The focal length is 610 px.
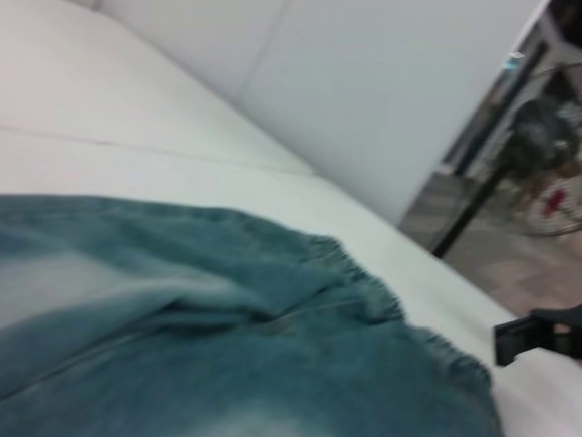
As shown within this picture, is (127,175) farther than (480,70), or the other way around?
(480,70)

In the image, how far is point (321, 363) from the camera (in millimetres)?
422

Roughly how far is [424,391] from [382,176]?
0.60 meters

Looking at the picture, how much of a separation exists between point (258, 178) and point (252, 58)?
1.288ft

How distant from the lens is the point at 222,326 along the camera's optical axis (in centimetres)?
39.1

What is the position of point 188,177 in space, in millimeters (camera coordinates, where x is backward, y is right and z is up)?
(-670, -113, 45)

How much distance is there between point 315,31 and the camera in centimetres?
106.9

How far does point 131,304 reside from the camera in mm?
310

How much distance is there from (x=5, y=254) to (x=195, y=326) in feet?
0.38

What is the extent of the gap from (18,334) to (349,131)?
0.83 m

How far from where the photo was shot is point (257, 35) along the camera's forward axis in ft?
3.68

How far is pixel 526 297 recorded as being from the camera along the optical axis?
304.7 centimetres

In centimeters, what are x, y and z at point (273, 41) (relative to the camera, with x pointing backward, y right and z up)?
(-110.6, -3.2, 31.8)

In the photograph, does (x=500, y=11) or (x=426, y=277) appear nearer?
(x=426, y=277)

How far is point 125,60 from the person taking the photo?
1.05 metres

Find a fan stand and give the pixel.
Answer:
[546,142]

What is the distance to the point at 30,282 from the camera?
0.34 metres

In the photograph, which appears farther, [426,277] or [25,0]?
[25,0]

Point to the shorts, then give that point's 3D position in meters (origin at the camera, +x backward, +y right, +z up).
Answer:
(211, 362), at (-0.357, -0.047, -0.084)
